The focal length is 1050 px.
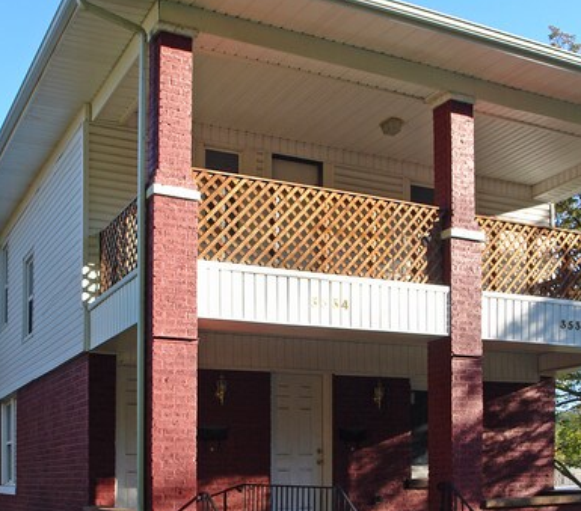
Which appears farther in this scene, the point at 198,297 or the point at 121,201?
the point at 121,201

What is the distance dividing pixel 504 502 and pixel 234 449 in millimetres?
4021

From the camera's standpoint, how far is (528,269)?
14.5 metres

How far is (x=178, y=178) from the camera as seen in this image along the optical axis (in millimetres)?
11546

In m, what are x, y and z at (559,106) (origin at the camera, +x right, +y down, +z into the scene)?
(3.70, -2.05, 14.46)

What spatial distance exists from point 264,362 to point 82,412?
287 cm

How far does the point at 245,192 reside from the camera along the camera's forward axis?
39.9 ft

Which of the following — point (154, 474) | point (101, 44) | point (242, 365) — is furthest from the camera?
point (242, 365)

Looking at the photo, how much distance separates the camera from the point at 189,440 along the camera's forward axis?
439 inches

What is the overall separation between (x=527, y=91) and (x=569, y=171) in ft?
11.9

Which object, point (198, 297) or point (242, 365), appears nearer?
point (198, 297)

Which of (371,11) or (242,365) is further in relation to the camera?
(242,365)

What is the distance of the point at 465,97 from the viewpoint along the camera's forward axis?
13.6m

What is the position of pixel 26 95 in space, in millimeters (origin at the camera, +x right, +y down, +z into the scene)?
(-3556, -2153, 14327)

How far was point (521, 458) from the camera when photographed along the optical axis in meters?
17.7

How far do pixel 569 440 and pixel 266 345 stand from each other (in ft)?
57.1

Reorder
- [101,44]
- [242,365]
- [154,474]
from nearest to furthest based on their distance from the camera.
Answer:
[154,474] → [101,44] → [242,365]

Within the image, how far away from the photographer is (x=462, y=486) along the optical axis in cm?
1287

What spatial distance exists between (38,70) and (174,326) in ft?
14.0

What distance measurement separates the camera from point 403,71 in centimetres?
1318

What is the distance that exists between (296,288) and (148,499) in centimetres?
299

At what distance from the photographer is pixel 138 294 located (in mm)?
11619

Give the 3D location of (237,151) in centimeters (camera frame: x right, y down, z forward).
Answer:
(-77, -152, 1541)
